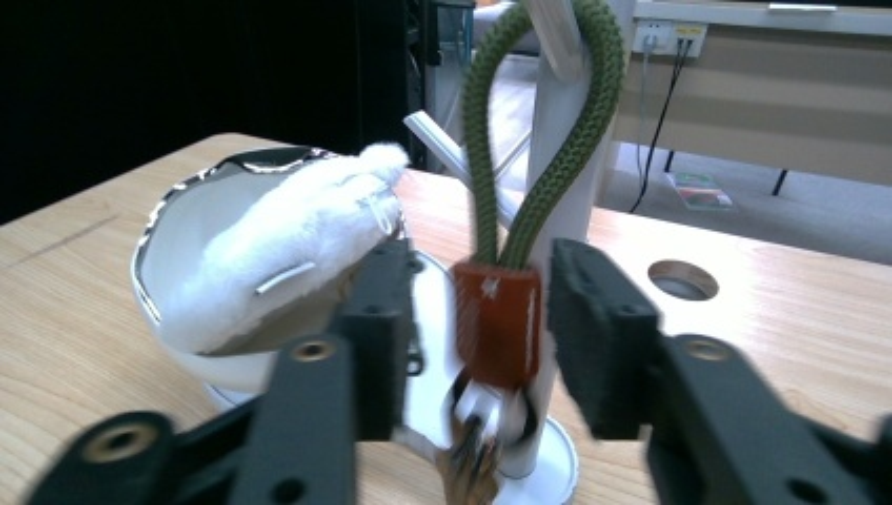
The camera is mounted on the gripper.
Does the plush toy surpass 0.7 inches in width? Yes.
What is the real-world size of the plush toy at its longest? About 5.1 inches.
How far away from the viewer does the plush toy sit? About 6.9 inches.
